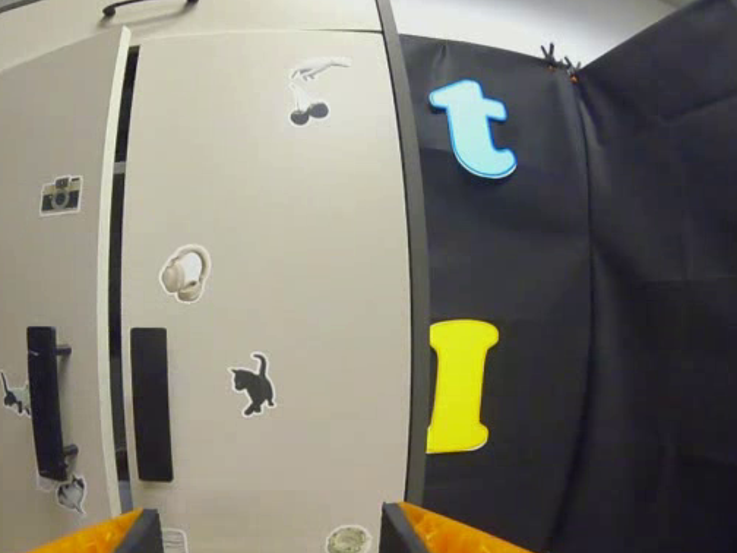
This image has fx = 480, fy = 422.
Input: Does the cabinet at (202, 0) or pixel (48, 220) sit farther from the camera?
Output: The cabinet at (202, 0) is deeper.
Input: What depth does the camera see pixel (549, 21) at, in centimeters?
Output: Its depth is about 123.2 cm.
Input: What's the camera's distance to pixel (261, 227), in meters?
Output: Roughly 0.394 m.
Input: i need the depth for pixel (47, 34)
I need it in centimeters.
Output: Close to 38.7 cm.
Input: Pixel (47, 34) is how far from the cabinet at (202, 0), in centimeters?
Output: roughly 19.3 cm
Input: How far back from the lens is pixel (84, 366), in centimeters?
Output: The depth is 31.8 cm.
